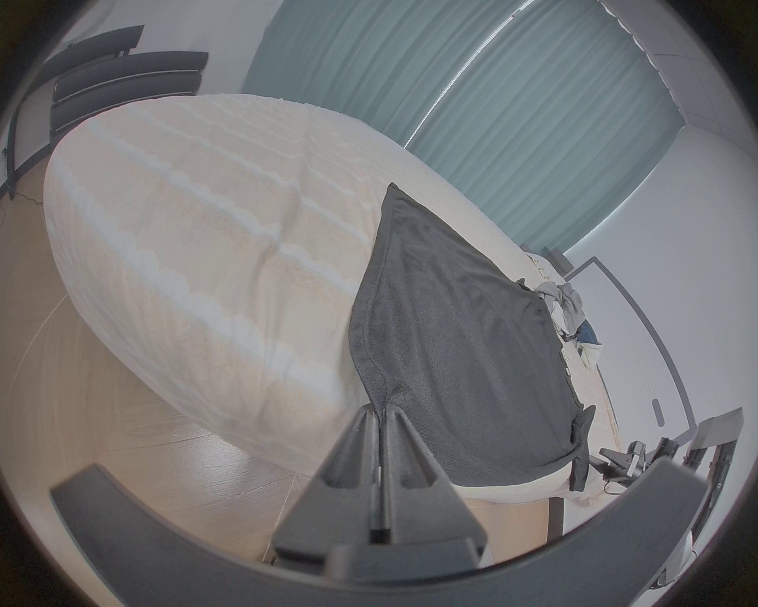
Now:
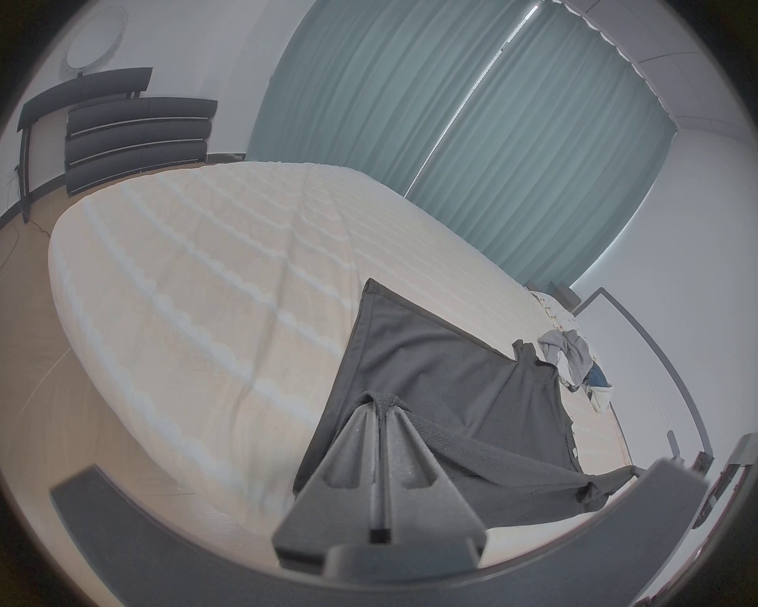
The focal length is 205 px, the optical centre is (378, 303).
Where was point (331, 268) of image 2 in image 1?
[347, 177]
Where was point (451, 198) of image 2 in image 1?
[451, 153]
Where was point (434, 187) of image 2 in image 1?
[434, 141]
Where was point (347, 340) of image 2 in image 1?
[371, 231]
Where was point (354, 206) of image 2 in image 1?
[359, 142]
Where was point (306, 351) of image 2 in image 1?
[332, 229]
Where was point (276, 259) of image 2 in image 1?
[295, 160]
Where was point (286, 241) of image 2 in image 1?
[302, 150]
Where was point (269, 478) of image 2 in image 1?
[297, 342]
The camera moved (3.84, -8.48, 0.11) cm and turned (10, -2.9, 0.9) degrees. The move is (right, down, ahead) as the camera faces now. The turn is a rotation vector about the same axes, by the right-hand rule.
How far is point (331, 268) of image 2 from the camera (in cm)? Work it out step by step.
Same point in image 1: (347, 177)
Lens distortion: too large to triangulate
Estimated depth ≈ 31.0 cm
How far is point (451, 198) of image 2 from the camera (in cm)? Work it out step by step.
Same point in image 1: (451, 153)
Lens distortion: too large to triangulate
Estimated depth ≈ 141.2 cm
